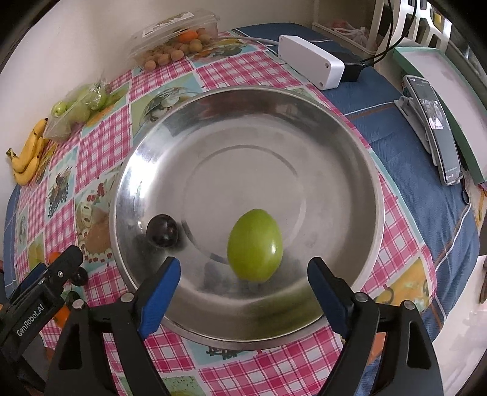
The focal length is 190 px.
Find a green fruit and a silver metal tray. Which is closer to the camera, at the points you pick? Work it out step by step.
Green fruit: at (254, 248), depth ≈ 11.5 cm
Silver metal tray: at (232, 151), depth ≈ 17.8 cm
Comparison: 11.5 < 17.8
Closer: green fruit
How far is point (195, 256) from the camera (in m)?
0.151
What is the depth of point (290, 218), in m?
0.153
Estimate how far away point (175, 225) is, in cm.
14.9
